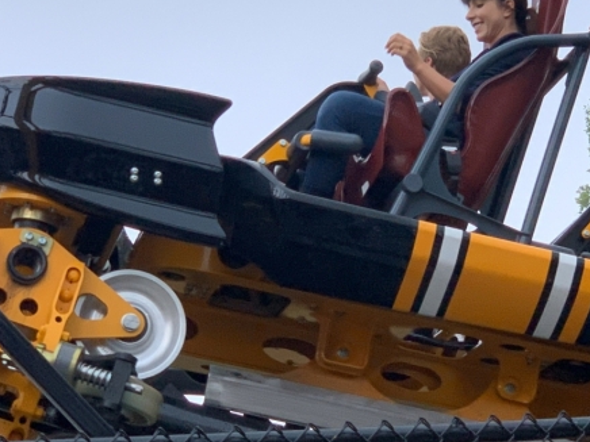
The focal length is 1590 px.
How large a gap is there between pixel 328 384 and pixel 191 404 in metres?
0.47

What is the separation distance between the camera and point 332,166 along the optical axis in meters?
4.03

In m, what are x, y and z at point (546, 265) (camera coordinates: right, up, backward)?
(0.61, -0.11, -3.87)

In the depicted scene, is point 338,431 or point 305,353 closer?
point 338,431

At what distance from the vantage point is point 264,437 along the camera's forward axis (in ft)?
8.83

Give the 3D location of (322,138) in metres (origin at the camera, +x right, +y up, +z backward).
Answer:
(0.07, 0.21, -3.96)

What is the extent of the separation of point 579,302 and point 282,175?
848 mm

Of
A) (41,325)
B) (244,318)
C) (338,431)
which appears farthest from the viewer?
(244,318)

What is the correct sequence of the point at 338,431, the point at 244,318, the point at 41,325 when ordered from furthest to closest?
the point at 244,318, the point at 41,325, the point at 338,431

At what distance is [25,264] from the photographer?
353 cm

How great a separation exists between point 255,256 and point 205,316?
45 cm

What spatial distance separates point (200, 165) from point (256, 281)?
15.5 inches

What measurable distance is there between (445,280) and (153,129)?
0.78 meters

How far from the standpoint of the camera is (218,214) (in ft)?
12.0

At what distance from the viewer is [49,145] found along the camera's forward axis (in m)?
3.53

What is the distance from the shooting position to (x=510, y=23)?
466 cm

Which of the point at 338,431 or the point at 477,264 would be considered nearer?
the point at 338,431

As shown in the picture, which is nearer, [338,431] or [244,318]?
[338,431]

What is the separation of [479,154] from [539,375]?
2.10 feet

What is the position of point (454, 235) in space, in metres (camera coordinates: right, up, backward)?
(0.38, -0.04, -3.80)

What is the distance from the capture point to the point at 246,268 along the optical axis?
3.83 m

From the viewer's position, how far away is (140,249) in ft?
12.6

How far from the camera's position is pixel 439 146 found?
13.1 feet
